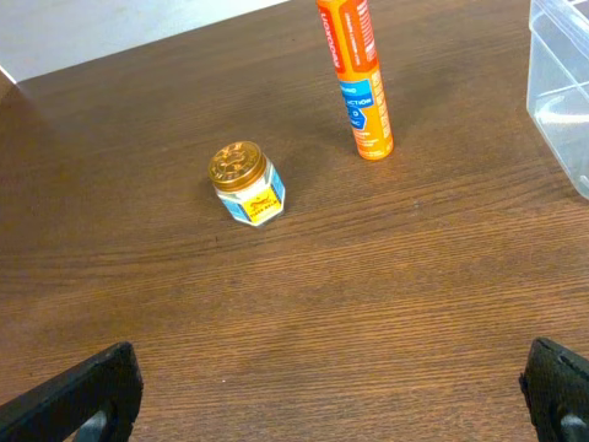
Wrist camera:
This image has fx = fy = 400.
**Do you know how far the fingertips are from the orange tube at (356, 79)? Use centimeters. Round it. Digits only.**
20

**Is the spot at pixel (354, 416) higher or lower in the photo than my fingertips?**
lower

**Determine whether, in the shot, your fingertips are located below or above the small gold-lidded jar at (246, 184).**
below

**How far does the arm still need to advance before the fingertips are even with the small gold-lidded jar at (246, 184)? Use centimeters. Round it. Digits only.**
18

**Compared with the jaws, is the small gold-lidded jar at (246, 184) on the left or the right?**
left

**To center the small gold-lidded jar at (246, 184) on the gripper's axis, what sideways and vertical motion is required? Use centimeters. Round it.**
left: 6, down: 2

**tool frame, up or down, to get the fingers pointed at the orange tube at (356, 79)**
up

